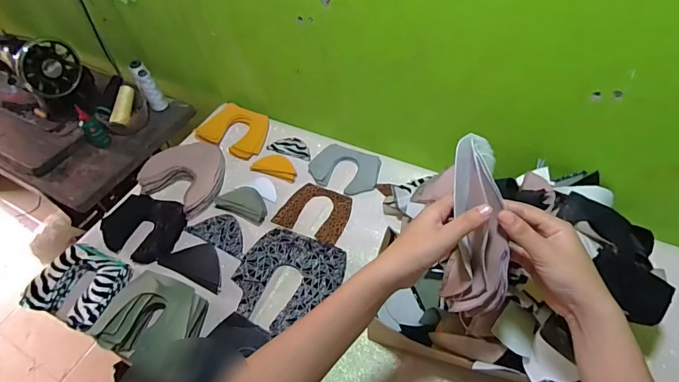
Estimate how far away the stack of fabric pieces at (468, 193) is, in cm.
39.9
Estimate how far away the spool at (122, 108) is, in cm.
102.0
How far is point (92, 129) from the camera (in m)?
0.95
